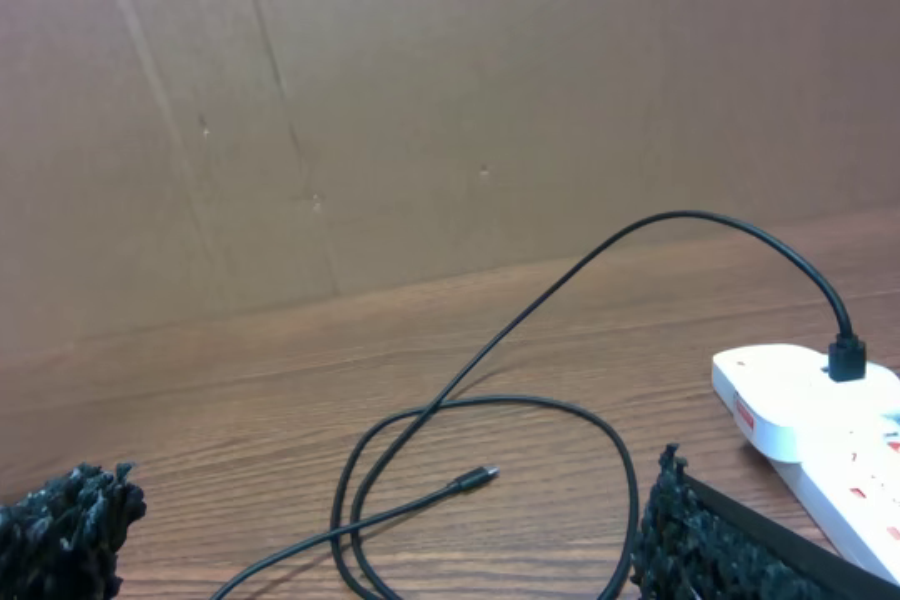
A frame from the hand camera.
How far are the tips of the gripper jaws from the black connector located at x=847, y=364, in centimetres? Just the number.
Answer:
27.7
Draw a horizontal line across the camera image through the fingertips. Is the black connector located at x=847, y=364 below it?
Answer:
no
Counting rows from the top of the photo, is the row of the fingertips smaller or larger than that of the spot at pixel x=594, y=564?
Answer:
smaller
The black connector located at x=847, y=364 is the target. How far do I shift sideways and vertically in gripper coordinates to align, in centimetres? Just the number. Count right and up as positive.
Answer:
(22.2, -6.6)
